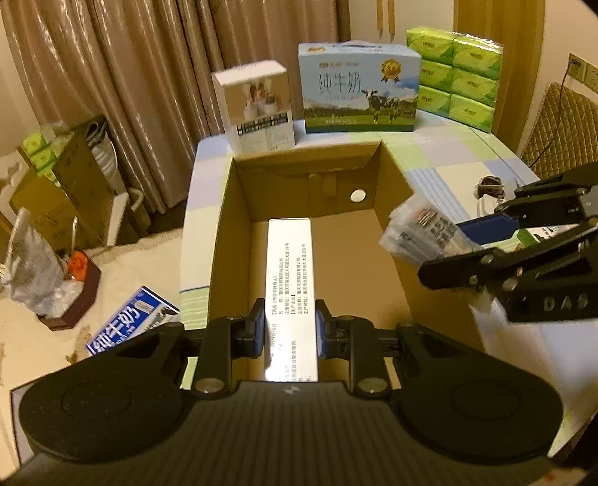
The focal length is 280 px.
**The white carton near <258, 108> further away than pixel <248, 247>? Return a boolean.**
true

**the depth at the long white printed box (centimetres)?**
About 14cm.

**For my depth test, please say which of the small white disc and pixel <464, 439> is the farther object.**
That's the small white disc.

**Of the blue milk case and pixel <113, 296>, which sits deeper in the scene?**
My answer is pixel <113, 296>.

